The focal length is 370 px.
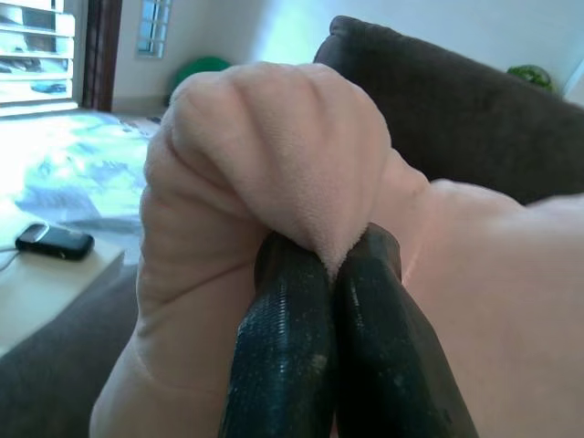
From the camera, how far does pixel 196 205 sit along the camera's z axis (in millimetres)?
95

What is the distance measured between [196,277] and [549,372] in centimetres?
9.6

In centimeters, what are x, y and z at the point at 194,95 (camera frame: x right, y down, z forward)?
(-2.3, -2.7, 8.4)

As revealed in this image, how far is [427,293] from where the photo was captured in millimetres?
106

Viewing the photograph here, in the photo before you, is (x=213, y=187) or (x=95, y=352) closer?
(x=213, y=187)

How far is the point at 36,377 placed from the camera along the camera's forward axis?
0.299 meters

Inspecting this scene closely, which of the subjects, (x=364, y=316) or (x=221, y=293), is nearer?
(x=364, y=316)

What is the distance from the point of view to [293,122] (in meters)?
0.078

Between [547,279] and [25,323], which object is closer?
[547,279]

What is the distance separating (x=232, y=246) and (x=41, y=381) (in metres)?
0.303

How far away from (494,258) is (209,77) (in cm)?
9.6

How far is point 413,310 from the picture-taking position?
2.45 inches

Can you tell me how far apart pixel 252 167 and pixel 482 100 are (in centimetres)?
59.5

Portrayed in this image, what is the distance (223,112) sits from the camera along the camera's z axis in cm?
8.2

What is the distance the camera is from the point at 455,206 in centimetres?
12.9

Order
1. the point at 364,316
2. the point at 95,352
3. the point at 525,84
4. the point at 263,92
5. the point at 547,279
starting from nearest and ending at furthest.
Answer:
the point at 364,316
the point at 263,92
the point at 547,279
the point at 95,352
the point at 525,84

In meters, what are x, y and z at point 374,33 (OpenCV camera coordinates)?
(0.133, -0.301, 0.610)

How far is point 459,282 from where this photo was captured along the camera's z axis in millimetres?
107

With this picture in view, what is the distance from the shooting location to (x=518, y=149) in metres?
0.560

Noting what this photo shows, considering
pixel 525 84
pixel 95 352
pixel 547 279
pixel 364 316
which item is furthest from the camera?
pixel 525 84

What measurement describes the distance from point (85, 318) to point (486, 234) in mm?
387

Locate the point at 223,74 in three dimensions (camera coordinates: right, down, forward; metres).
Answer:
(-0.017, -0.033, 0.087)

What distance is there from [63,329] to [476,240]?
1.249 ft
